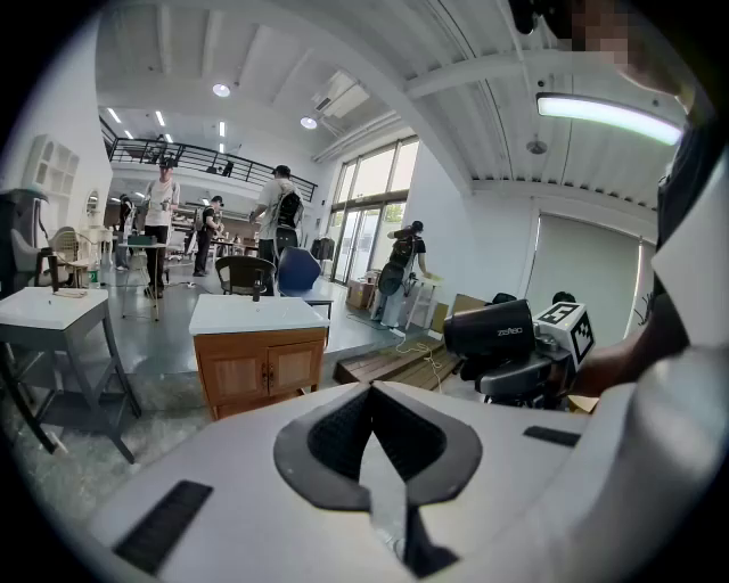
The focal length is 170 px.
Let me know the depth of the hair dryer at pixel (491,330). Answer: 0.6 feet.
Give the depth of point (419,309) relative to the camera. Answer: 8.6 feet.
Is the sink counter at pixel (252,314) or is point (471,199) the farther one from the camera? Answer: Point (471,199).
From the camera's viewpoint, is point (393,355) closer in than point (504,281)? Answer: Yes.
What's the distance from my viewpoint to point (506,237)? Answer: 6.7 feet.
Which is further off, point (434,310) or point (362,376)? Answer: Point (434,310).
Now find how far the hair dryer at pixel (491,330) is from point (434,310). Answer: 9.1 feet.
